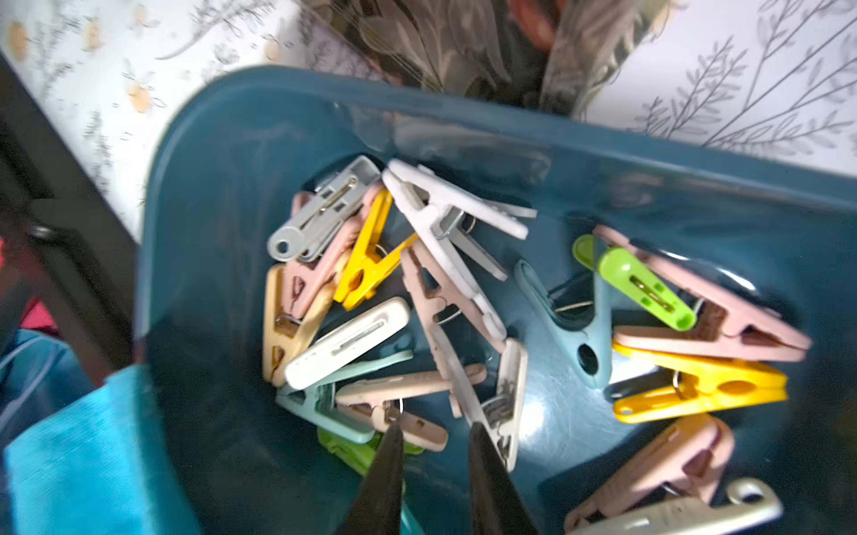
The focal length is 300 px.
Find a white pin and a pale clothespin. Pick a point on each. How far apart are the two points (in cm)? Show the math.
White pin: at (361, 333), depth ~ 13.3 cm
Pale clothespin: at (367, 398), depth ~ 14.0 cm
Difference in the image plane ~ 3.0 cm
Depth difference = 14.0 - 13.3 = 0.7 cm
Straight-line distance = sqrt(difference in the image plane**2 + depth difference**2) = sqrt(3.0**2 + 0.7**2) = 3.1 cm
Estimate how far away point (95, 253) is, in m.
0.169
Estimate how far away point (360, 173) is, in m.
0.129
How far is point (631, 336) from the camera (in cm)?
11.1
